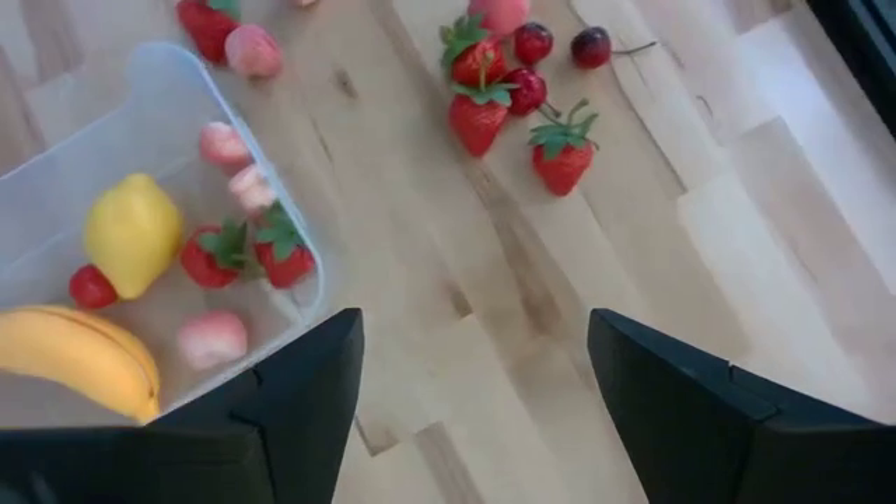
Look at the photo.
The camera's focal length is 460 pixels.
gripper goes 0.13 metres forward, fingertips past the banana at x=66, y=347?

yes

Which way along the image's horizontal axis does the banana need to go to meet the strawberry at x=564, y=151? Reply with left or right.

right

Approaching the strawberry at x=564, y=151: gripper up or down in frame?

up

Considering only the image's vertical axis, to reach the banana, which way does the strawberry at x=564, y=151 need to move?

down

